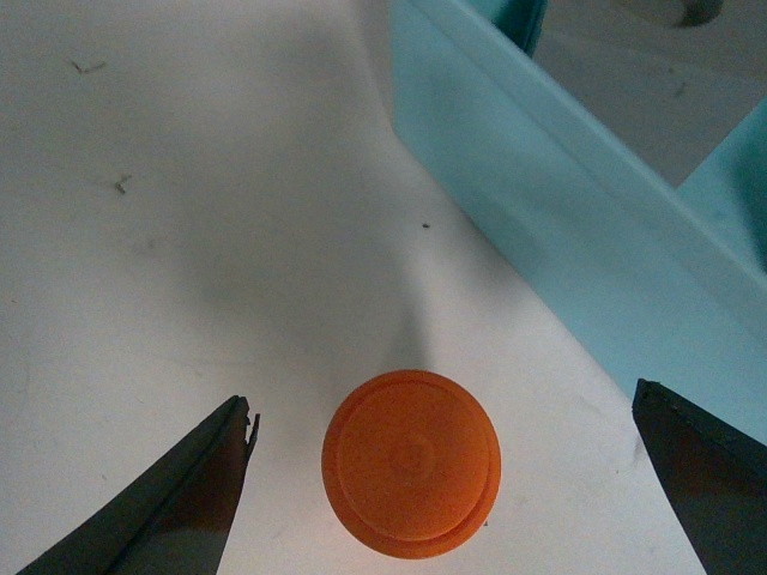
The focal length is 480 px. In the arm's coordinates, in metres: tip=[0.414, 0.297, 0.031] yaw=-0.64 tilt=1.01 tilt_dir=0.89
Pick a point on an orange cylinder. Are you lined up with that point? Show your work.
Orange cylinder: pixel (412, 460)
Where the gripper would land if lowered straight down: (408, 423)
Error right in the picture ≈ 0.002 m
Error up in the picture ≈ -0.009 m
Picture right, in the arm's axes = (cos(yaw), sin(yaw)) = (cos(-0.64), sin(-0.64)) = (0.802, -0.597)
Picture up, in the arm's axes = (-sin(yaw), cos(yaw)) = (0.597, 0.802)
Move = error right · picture right + error up · picture up = 0.002 · (0.802, -0.597) + (-0.009) · (0.597, 0.802) = (-0.004, -0.008) m
Target = tip + move = (0.414, 0.297) + (-0.004, -0.008) = (0.410, 0.289) m
Length of the move = √((-0.004)² + (-0.008)²) = 0.009 m
Lined up (within 0.02 m)? 0.009 < 0.02, so yes
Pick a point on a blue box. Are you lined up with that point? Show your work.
Blue box: pixel (575, 238)
Where the gripper would land if lowered straight down: (408, 423)
Error right in the picture ≈ 0.066 m
Error up in the picture ≈ 0.074 m
Picture right, in the arm's axes = (cos(yaw), sin(yaw)) = (cos(-0.64), sin(-0.64)) = (0.802, -0.597)
Picture up, in the arm's axes = (-sin(yaw), cos(yaw)) = (0.597, 0.802)
Move = error right · picture right + error up · picture up = 0.066 · (0.802, -0.597) + 0.074 · (0.597, 0.802) = (0.097, 0.020) m
Target = tip + move = (0.414, 0.297) + (0.097, 0.020) = (0.511, 0.317) m
Length of the move = √(0.097² + 0.020²) = 0.099 m
Lined up (within 0.02 m)? 0.099 ≥ 0.02, so no
